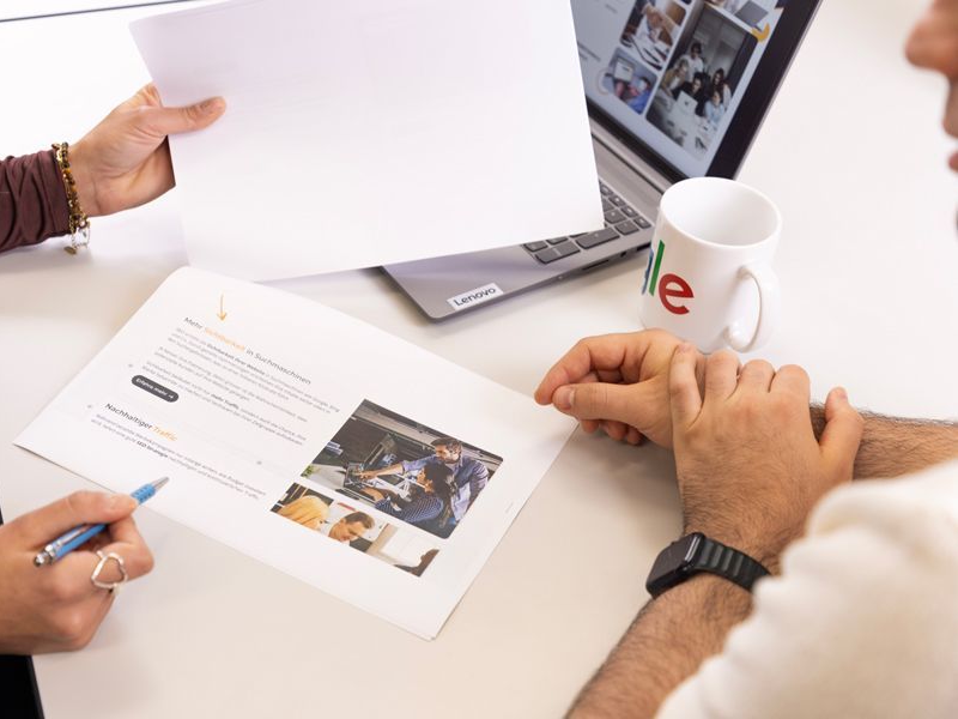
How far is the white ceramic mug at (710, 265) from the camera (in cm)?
89.2
